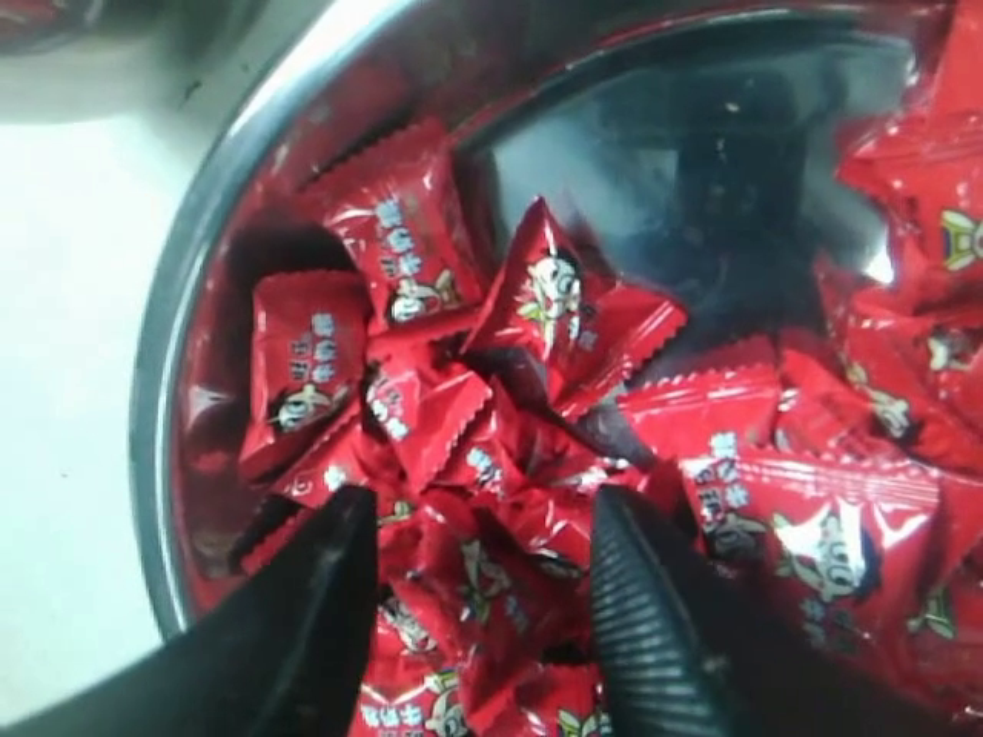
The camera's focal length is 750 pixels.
Question: How far does the hand have to reach forward to get level with the bowl at pixel (678, 126)? (in cm) Just the number.
Answer: 3.5

Question: Determine if the end effector, advanced 1.6 cm along its pointing direction, would still be short of the red candy at pixel (312, 313). (Y/N)
Answer: Y

Question: does the gripper need to shift right to line up with the red candy at pixel (312, 313)
(Y/N)
Answer: N

Question: Which way is the bowl at pixel (678, 126), left or right of the gripper jaws?
Answer: right

